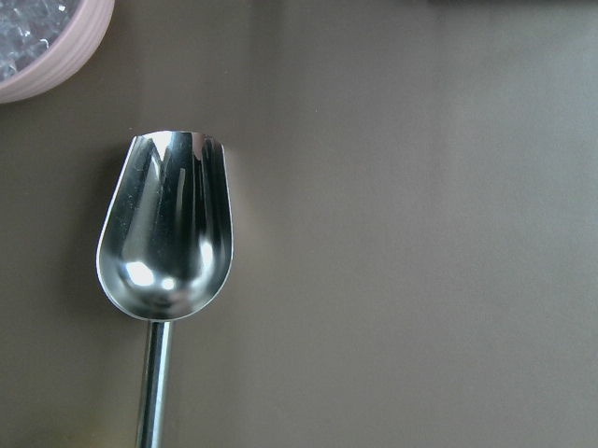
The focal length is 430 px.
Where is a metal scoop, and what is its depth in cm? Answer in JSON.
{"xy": [163, 234], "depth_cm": 33.4}
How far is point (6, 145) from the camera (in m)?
0.354
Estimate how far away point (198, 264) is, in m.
0.335
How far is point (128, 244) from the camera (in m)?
0.327
